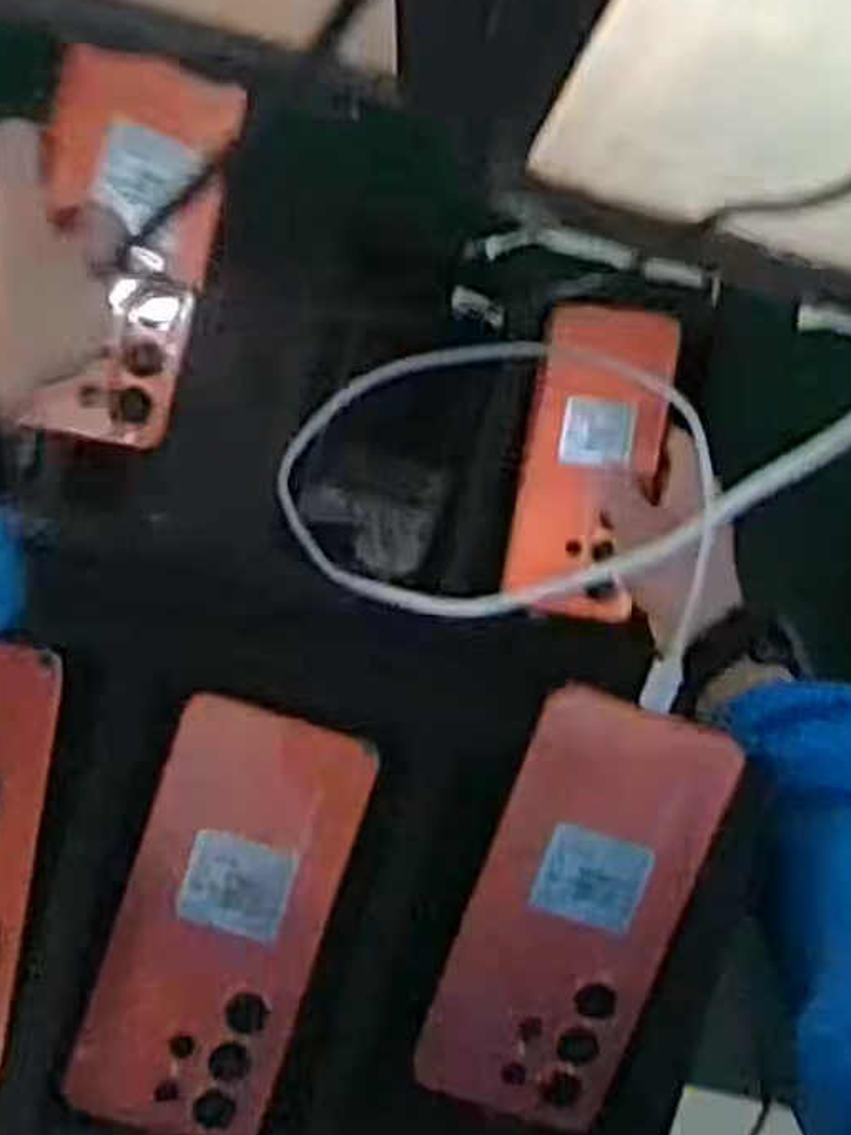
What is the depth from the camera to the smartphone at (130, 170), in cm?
50.9
